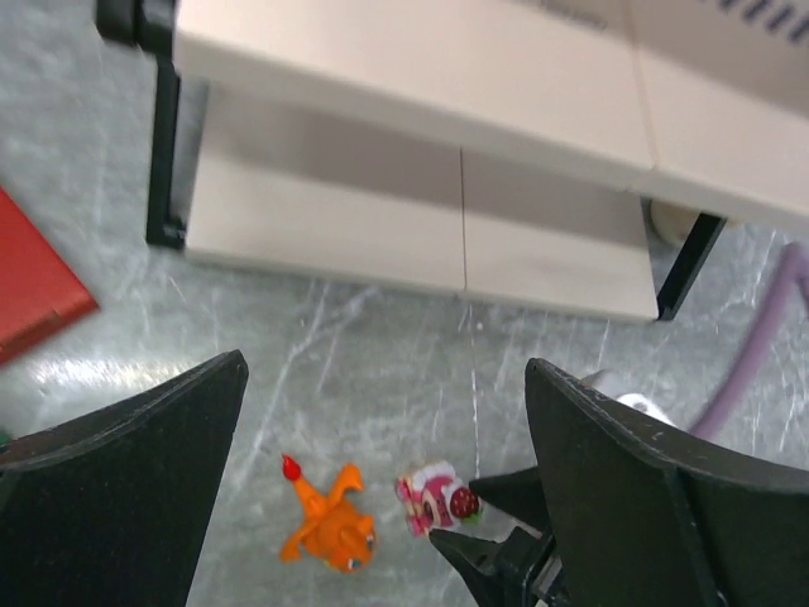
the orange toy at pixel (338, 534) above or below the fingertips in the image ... Below.
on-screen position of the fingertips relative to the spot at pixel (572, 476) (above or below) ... Above.
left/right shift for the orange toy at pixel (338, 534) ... 0.04 m to the left.
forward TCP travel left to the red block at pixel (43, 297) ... 0.12 m.
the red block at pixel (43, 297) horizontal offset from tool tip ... 0.23 m to the left.
